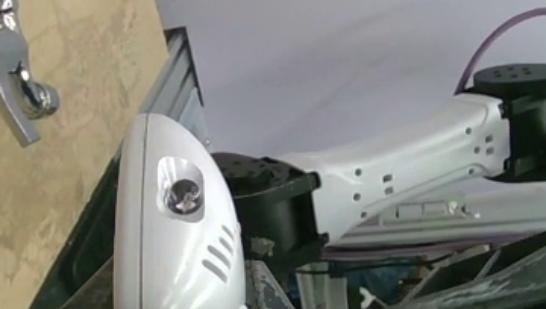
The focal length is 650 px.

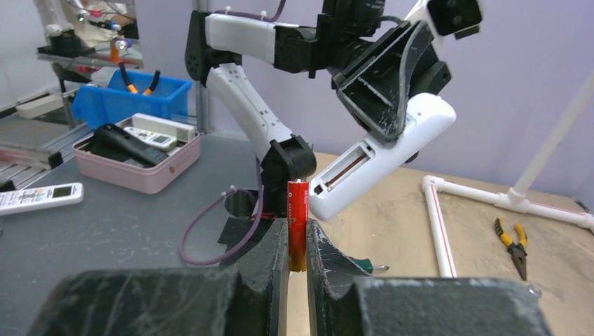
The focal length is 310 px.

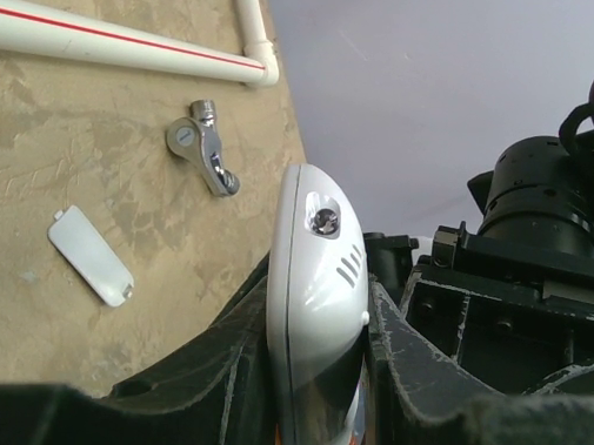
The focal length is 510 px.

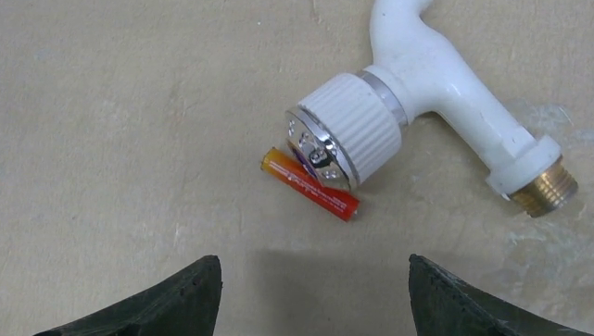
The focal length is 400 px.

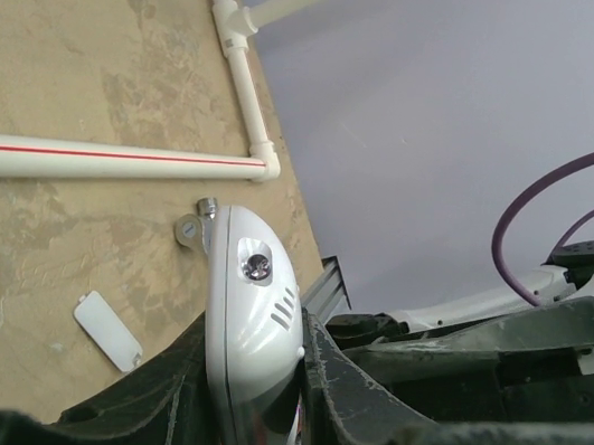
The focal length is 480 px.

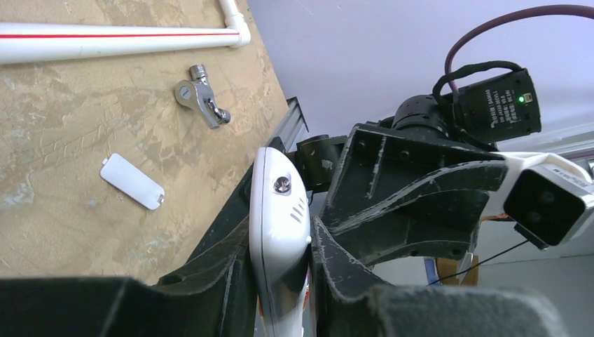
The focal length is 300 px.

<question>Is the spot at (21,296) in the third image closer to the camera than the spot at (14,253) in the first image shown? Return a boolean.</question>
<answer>True</answer>
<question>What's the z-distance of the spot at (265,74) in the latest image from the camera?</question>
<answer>Roughly 62.5 centimetres.</answer>
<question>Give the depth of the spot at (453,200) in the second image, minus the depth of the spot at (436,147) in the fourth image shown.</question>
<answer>54.2 centimetres.</answer>
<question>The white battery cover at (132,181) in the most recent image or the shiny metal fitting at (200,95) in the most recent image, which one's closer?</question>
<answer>The white battery cover.</answer>
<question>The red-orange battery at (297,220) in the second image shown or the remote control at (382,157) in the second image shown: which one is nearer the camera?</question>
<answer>The red-orange battery.</answer>
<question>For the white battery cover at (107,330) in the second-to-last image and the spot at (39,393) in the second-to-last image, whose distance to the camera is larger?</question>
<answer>The white battery cover at (107,330) in the second-to-last image.</answer>
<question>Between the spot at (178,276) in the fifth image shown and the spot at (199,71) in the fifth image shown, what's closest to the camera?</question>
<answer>The spot at (178,276) in the fifth image shown.</answer>
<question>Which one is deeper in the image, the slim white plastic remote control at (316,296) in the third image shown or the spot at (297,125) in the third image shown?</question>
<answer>The spot at (297,125) in the third image shown.</answer>
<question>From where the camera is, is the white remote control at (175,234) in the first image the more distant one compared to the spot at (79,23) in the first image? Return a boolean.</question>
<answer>False</answer>
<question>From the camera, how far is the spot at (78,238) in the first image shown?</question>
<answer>Roughly 43.0 centimetres.</answer>
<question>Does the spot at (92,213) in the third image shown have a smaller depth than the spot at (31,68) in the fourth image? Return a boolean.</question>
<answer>False</answer>
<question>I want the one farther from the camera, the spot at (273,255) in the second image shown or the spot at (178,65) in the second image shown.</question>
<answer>The spot at (178,65) in the second image shown.</answer>
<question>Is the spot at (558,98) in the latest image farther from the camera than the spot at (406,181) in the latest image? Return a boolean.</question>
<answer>True</answer>
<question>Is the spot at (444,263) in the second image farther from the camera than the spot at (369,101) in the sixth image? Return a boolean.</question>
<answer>False</answer>
